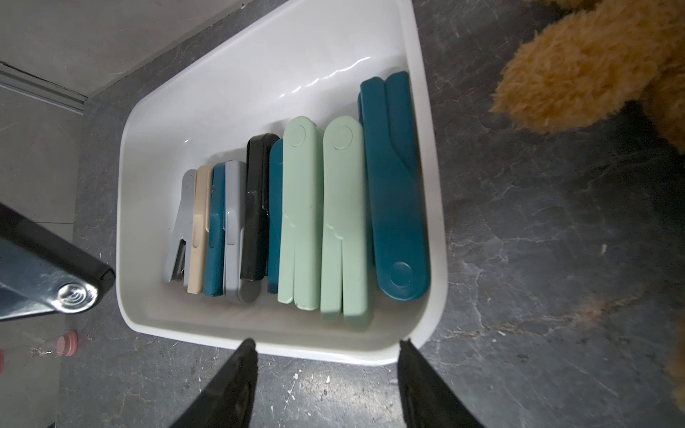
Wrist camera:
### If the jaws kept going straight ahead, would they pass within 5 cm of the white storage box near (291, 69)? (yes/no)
no

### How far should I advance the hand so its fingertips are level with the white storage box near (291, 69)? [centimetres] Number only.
20.6

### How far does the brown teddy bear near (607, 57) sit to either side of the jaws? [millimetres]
right by 120

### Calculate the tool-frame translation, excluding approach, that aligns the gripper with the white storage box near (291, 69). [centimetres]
left by 4.0, then up by 10.2

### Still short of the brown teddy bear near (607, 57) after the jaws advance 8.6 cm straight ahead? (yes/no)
no

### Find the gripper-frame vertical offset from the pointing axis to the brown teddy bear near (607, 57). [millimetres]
up by 98

